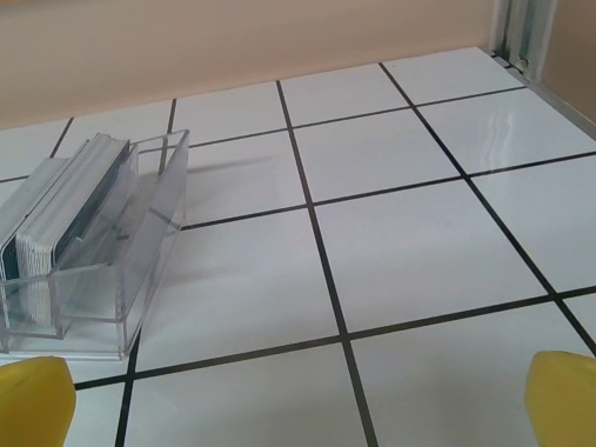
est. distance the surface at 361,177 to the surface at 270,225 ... 7.2 cm.
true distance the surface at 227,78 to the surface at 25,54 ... 19.2 cm.
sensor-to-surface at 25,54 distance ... 42.8 cm.
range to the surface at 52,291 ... 20.0 cm.
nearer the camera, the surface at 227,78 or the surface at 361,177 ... The surface at 361,177.
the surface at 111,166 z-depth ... 23.0 cm.
